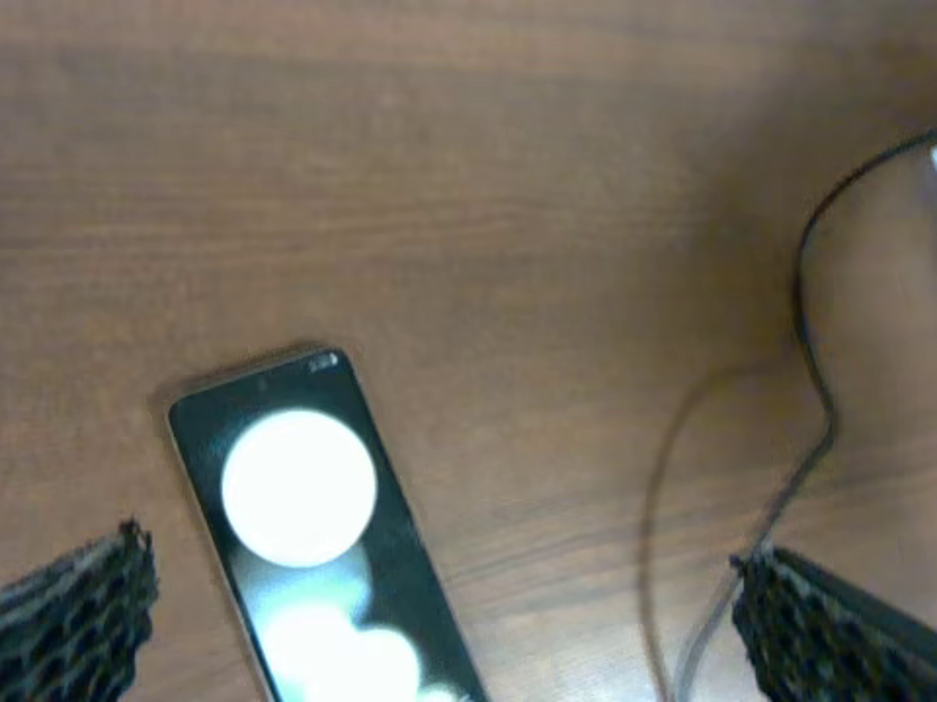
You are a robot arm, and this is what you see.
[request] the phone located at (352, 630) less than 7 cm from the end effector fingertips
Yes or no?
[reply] No.
